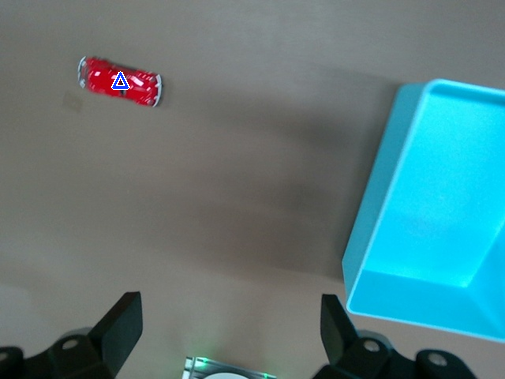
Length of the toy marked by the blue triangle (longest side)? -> around 12.2 centimeters
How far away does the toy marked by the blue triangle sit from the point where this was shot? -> Somewhere near 40.5 centimeters.
